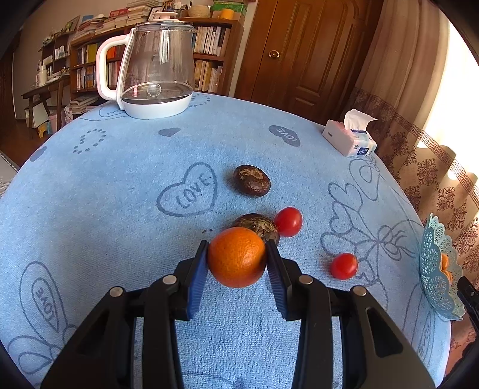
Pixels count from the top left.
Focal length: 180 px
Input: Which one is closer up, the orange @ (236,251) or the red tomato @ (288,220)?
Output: The orange
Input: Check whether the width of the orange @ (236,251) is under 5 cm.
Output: Yes
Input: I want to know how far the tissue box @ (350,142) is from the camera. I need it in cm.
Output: 32.7 cm
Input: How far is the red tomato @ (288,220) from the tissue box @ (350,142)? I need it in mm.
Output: 291 mm
